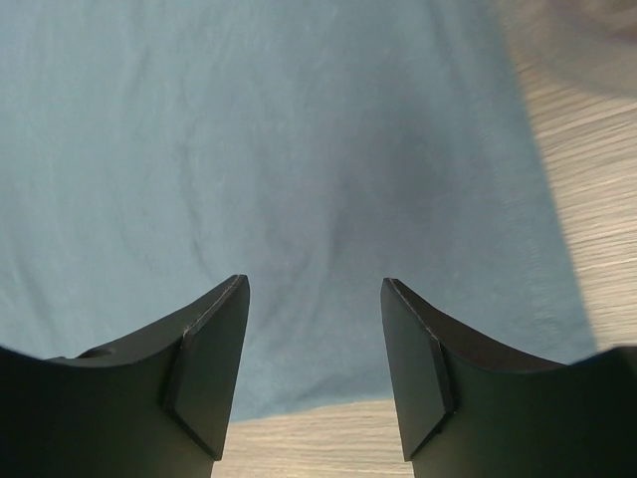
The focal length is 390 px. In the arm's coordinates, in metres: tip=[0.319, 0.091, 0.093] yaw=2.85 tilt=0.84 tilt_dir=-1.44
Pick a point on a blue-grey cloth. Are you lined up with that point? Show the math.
Blue-grey cloth: at (323, 148)
Where the gripper would land if it went straight down: (374, 254)
Offset right in the picture: about -0.030 m
Offset up in the picture: about 0.060 m
Picture right, in the arm's axes = (cos(yaw), sin(yaw)) = (cos(2.85), sin(2.85)) = (-0.958, 0.287)
Picture up, in the arm's axes = (-sin(yaw), cos(yaw)) = (-0.287, -0.958)
Move = offset right * picture right + offset up * picture up = -0.030 * (-0.958, 0.287) + 0.060 * (-0.287, -0.958) = (0.012, -0.066) m
Goal = tip + move = (0.319, 0.091) + (0.012, -0.066) = (0.331, 0.025) m
Distance to move = sqrt(0.012^2 + (-0.066)^2) = 0.067 m
Lined up (within 0.02 m)? 0.067 >= 0.02, so no
